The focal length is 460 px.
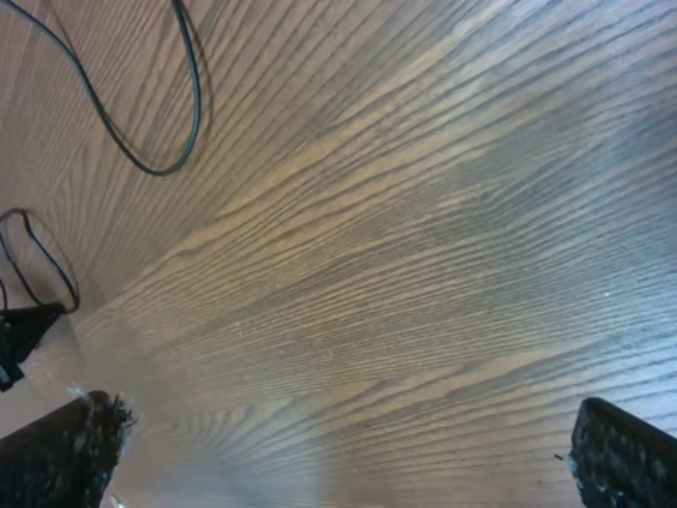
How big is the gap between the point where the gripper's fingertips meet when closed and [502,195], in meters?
0.160

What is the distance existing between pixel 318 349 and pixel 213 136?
0.172m

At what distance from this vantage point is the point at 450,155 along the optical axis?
22.6 cm

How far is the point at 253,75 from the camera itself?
10.76 inches

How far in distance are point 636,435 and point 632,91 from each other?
0.496ft

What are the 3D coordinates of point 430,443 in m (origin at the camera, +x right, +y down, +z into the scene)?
(0.067, 0.137, 0.327)

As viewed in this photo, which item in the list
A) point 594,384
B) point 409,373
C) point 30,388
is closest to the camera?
point 594,384

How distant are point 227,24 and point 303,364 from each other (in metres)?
0.248

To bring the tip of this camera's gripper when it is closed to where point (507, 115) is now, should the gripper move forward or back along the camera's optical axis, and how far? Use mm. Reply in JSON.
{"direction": "forward", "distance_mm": 108}

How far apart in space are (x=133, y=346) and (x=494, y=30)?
50.5 centimetres

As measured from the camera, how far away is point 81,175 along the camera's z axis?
43.8 centimetres

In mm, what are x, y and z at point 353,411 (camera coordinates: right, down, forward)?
(12, 124, 360)

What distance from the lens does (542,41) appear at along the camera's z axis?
0.183m

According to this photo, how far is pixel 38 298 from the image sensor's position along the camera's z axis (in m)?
0.651

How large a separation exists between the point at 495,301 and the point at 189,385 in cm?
37.3

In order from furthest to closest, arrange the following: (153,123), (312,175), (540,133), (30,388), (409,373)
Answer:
1. (30,388)
2. (153,123)
3. (409,373)
4. (312,175)
5. (540,133)

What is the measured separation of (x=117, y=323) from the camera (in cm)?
53.7

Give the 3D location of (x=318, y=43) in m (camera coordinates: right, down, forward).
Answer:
(-0.011, -0.111, 0.241)

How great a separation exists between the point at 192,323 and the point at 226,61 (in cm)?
25.3

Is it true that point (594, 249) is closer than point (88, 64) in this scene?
Yes

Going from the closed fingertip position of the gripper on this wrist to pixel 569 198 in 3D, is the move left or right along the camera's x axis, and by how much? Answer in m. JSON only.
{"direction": "right", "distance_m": 0.101}

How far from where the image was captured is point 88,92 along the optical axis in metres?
0.372

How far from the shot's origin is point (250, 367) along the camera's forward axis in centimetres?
41.7

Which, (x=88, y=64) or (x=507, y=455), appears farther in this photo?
(x=88, y=64)

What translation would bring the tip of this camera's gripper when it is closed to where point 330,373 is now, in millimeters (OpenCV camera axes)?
(-9, 58, 260)

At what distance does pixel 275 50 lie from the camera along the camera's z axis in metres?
0.258

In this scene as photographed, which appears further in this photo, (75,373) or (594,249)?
(75,373)
